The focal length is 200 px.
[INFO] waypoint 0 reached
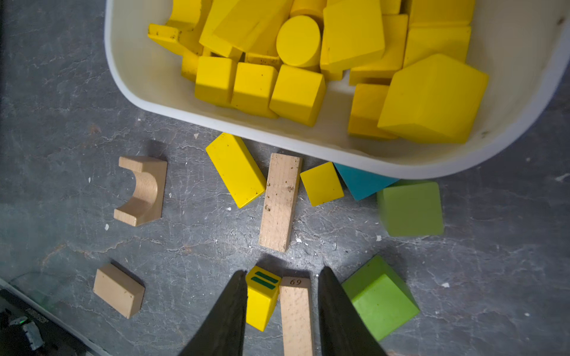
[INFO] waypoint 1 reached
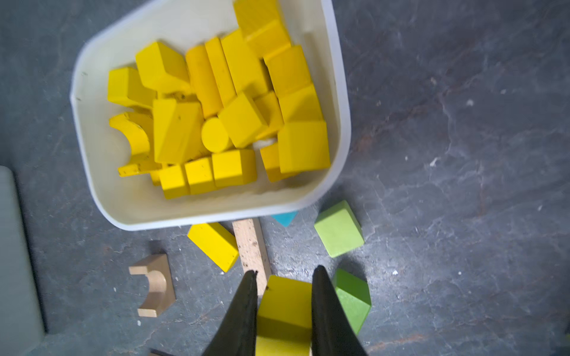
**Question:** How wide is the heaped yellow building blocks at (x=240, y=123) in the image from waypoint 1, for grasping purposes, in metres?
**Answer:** About 0.035 metres, judging by the image.

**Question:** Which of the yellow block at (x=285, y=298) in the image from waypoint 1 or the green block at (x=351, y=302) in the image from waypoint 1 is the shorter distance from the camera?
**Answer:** the yellow block

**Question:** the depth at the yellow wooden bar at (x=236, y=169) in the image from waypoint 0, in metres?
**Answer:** The depth is 0.174 metres.

